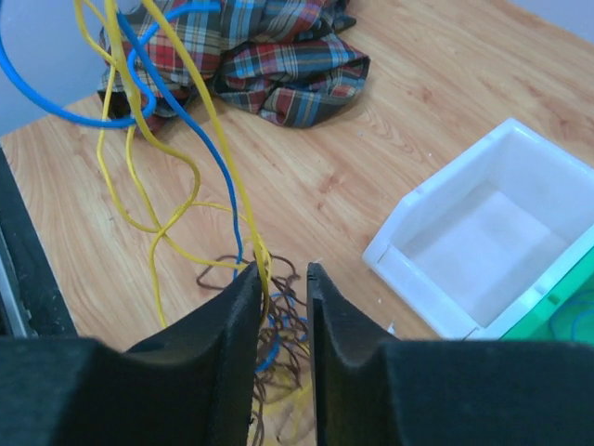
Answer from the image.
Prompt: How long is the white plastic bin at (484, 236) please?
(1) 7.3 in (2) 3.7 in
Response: (1)

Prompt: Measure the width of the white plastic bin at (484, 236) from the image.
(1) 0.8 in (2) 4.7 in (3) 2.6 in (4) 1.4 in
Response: (2)

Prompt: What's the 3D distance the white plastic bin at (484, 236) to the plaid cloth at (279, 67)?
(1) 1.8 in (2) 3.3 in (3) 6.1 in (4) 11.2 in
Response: (4)

